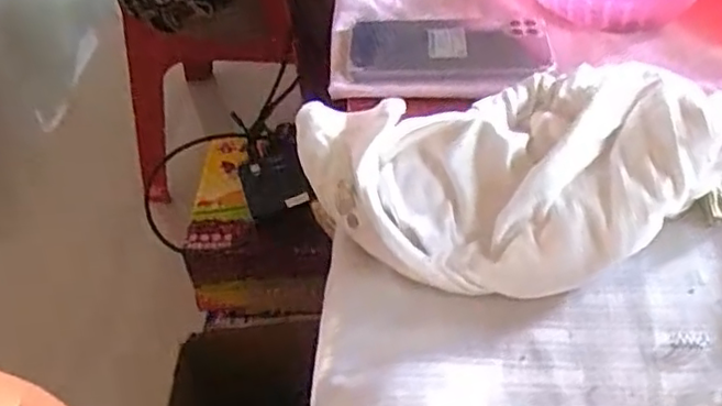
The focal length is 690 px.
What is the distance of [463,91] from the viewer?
1.779 ft

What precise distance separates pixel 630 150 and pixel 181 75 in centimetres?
85.5

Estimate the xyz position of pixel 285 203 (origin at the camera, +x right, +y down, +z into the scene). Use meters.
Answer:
(-0.091, 0.000, 0.823)

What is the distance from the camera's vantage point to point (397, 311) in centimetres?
39.6

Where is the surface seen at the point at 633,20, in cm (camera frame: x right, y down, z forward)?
(22.8, -15.2, 56.6)

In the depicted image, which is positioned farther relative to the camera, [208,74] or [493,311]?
[208,74]

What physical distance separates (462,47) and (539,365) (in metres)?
0.308

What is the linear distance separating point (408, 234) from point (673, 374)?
0.158 meters

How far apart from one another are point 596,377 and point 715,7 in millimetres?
396

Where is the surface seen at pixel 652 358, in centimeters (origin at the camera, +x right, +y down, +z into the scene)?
(15.5, 8.2, 36.7)

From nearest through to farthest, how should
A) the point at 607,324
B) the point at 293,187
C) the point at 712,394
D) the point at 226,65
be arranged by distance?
the point at 712,394, the point at 607,324, the point at 293,187, the point at 226,65

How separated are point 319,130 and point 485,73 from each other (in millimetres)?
168

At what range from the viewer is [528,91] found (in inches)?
18.49

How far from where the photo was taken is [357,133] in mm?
451

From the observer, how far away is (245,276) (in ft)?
2.730

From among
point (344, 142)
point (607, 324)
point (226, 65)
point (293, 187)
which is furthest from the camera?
point (226, 65)

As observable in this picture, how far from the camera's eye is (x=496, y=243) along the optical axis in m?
0.408

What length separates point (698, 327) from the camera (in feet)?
1.241

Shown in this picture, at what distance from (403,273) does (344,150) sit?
3.51 inches

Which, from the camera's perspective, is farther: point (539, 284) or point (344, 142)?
point (344, 142)

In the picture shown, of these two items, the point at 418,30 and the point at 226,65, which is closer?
the point at 418,30

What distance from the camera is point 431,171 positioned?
16.64 inches

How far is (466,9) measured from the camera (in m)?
0.629
